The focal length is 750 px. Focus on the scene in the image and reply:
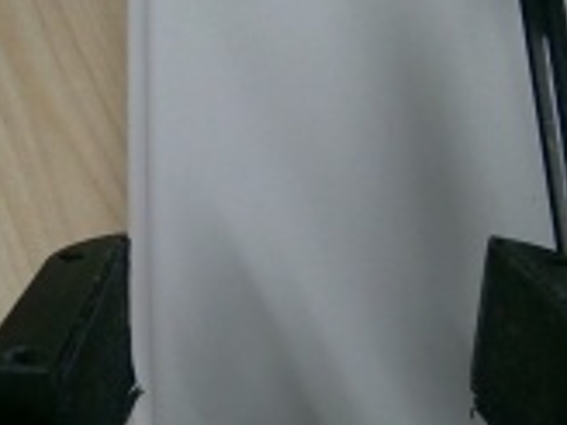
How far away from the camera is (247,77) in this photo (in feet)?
0.547

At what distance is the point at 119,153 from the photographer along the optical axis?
18.3cm

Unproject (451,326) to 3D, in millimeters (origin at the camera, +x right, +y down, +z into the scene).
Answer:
(36, 25, 163)

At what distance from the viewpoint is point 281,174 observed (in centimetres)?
16.3

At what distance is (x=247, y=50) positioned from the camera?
16.8cm

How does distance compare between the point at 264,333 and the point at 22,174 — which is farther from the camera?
the point at 22,174

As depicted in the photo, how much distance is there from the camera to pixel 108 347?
0.087 m

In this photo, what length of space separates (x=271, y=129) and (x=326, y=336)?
4.6 cm

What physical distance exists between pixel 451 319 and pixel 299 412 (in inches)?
1.53

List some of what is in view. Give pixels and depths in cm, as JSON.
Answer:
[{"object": "lid", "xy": [330, 133], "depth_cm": 16.7}]

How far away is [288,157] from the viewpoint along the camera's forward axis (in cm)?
16.4

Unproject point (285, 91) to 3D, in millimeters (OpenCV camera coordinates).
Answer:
(0, -27, 167)

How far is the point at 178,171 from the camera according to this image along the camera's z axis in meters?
0.160

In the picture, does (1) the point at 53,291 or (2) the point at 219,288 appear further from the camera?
(2) the point at 219,288

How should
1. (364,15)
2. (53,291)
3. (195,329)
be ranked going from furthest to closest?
1. (364,15)
2. (195,329)
3. (53,291)

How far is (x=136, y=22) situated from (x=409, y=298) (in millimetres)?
88

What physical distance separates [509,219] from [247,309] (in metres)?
0.063

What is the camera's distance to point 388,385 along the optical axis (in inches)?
6.17
